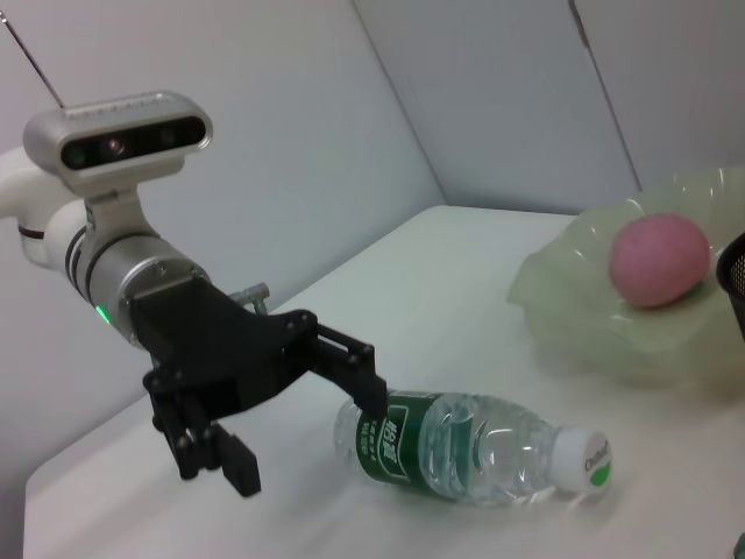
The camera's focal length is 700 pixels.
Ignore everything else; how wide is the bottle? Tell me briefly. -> Approximately 6.0 centimeters.
